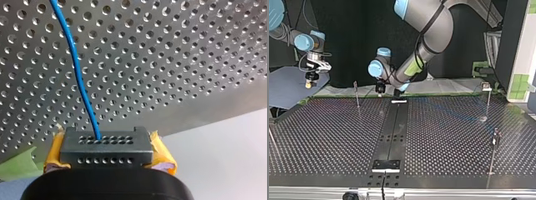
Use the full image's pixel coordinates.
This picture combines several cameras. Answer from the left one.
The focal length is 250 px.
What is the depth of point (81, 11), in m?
0.251
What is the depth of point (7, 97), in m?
0.305
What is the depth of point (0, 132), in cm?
34.1
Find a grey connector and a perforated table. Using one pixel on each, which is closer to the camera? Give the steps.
Grey connector: pixel (107, 144), depth ≈ 11.5 cm
Perforated table: pixel (181, 62), depth ≈ 31.0 cm
Comparison: 11.5 < 31.0
Closer: grey connector
